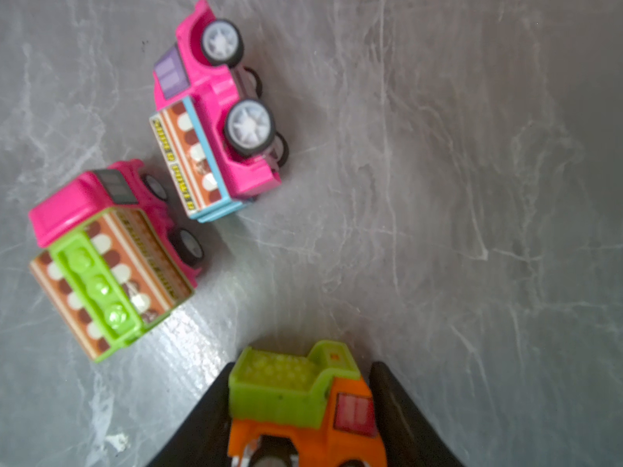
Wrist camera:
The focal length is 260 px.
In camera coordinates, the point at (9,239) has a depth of 92 mm.
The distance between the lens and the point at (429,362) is 104 mm.
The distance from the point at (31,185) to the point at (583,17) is 217 mm.
